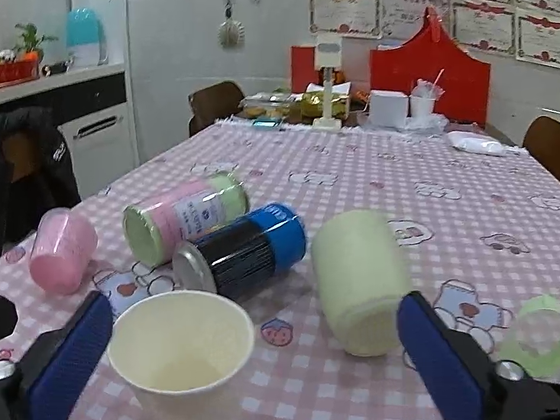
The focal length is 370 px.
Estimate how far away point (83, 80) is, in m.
1.31
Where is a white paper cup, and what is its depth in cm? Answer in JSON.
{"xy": [181, 349], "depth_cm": 20.2}
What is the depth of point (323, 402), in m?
0.21
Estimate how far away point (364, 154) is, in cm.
69.4
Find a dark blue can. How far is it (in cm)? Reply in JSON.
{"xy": [259, 245], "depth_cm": 30.6}
